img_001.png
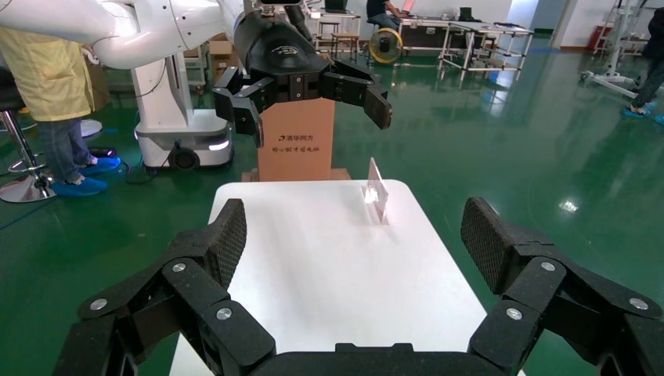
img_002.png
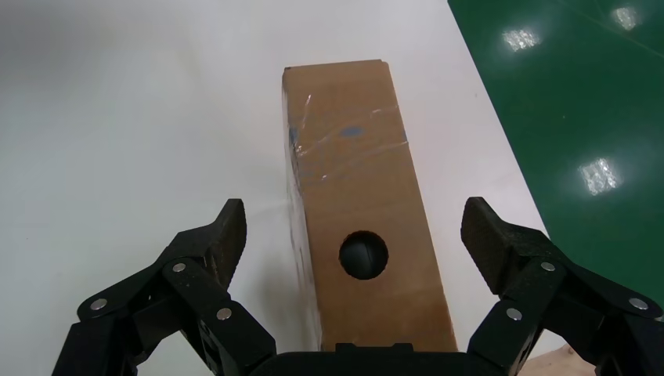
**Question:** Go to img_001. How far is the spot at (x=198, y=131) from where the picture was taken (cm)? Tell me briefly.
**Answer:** Depth: 232 centimeters.

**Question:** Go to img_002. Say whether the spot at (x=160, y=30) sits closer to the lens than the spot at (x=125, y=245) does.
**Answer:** no

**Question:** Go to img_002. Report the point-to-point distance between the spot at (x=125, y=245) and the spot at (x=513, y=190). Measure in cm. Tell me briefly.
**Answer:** Approximately 41 centimeters.

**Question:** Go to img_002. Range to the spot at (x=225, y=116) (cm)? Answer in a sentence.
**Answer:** The depth is 39 centimeters.

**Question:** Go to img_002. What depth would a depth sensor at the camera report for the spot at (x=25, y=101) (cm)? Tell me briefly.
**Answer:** Depth: 38 centimeters.

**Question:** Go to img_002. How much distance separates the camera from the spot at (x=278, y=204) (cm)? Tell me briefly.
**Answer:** Approximately 36 centimeters.

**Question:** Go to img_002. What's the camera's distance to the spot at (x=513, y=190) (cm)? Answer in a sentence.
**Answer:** Its depth is about 38 centimeters.

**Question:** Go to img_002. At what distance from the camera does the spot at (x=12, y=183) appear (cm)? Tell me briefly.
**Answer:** Roughly 35 centimeters from the viewpoint.

